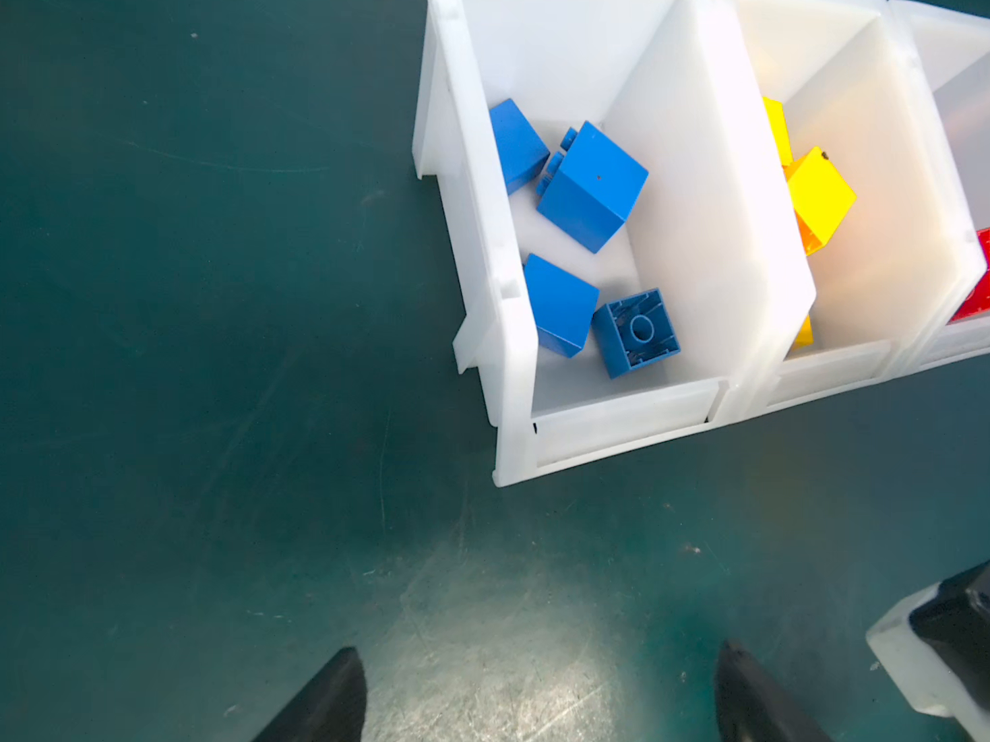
Report the distance the blue brick at (593,181) lies ahead of the fingertips along the gripper's heading.
A. 5.7 centimetres B. 16.5 centimetres C. 3.4 centimetres D. 9.7 centimetres
B.
Looking through the wrist camera, do I go up or down to face the blue brick at (593,181) head-on?
A. down B. up
B.
Lateral shift needed to align the end effector with the blue brick at (593,181)?
A. 2.8 centimetres to the left B. 2.8 centimetres to the right
B.
